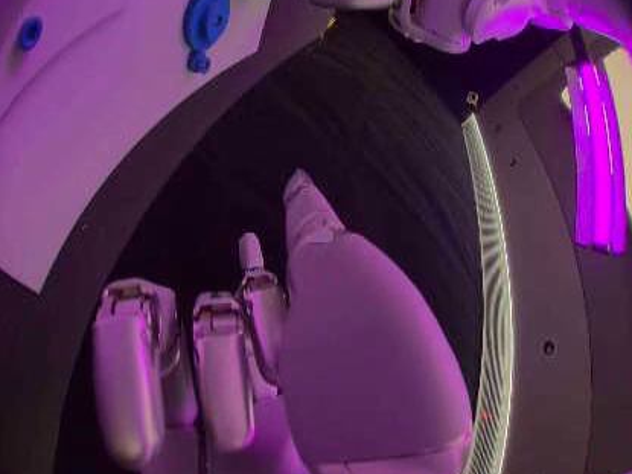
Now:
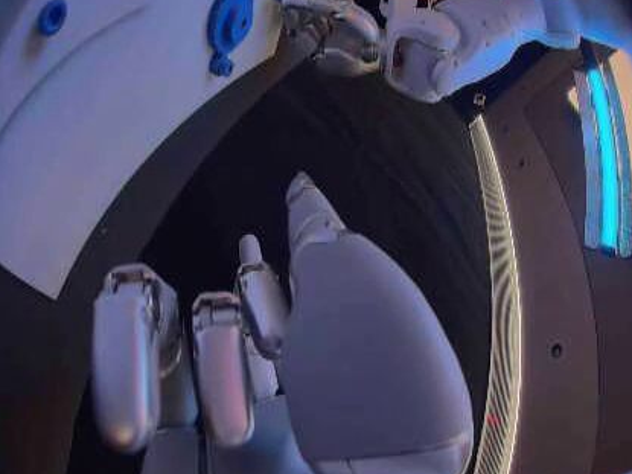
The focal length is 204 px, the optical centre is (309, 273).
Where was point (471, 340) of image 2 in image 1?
[465, 341]
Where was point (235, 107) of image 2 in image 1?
[217, 104]
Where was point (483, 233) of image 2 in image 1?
[475, 232]
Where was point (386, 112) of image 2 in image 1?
[377, 110]
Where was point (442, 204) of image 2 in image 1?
[433, 203]
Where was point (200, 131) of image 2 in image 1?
[180, 129]
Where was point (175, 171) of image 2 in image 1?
[156, 168]
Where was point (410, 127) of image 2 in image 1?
[401, 125]
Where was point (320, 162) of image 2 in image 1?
[309, 159]
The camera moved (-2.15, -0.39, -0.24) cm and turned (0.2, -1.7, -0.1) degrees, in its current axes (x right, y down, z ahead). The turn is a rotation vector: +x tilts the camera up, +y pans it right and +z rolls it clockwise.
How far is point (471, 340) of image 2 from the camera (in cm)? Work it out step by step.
In image 1: (465, 341)
Lens distortion: too large to triangulate
Depth by eye ≈ 87.1 cm
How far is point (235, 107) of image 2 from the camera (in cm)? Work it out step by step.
In image 1: (217, 104)
Lens distortion: too large to triangulate
Depth by eye ≈ 28.3 cm
